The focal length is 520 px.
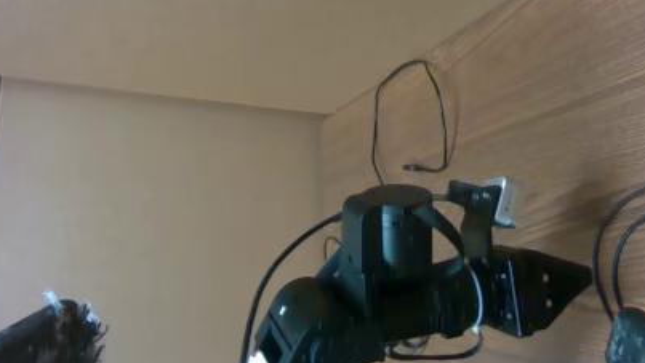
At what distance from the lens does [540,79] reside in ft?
1.993

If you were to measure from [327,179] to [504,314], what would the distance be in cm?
78.7

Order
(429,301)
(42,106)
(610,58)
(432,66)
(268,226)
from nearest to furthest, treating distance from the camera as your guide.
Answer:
(429,301) → (610,58) → (432,66) → (42,106) → (268,226)

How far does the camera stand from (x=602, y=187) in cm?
52.6

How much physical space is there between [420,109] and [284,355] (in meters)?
0.558

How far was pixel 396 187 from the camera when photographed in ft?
1.411

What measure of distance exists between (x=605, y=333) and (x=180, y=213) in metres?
0.822

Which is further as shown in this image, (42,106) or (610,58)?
(42,106)

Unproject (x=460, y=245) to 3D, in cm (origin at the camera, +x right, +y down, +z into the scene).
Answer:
(11.7, 5.4, 43.8)

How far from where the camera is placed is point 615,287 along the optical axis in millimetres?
512

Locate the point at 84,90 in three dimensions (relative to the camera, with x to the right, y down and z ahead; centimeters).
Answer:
(-47.4, -18.3, 105.5)

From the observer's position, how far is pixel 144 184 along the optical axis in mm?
1079

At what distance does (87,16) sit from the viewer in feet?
2.383

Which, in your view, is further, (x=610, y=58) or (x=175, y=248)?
(x=175, y=248)

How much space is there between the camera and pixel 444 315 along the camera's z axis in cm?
41.8

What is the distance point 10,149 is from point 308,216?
60.0cm

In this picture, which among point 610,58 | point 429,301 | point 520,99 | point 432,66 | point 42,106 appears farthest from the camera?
point 42,106

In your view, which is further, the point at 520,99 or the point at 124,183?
the point at 124,183

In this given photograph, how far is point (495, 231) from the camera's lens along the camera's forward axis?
67.7cm

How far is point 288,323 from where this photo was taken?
1.301ft

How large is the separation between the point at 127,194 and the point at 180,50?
1.190 ft

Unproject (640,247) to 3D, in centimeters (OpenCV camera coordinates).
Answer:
(30.8, 6.4, 48.6)

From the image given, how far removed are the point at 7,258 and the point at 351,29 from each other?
28.94 inches
